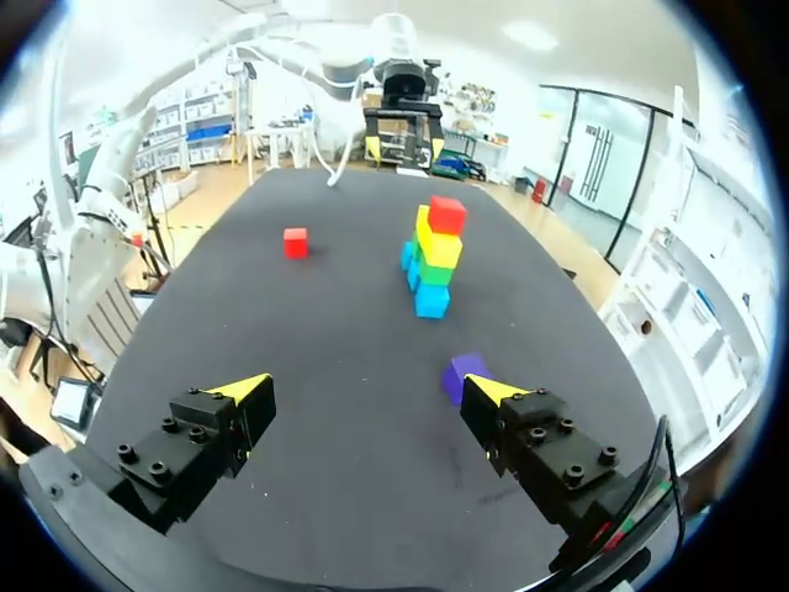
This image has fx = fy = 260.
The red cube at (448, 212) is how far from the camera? Looks like 24.0 cm.
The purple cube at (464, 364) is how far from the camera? Looks like 20.6 cm.
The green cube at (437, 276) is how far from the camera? Looks like 27.3 cm.
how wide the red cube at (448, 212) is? I'd estimate 3.6 cm.
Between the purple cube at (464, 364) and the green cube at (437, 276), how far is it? 10.2 cm
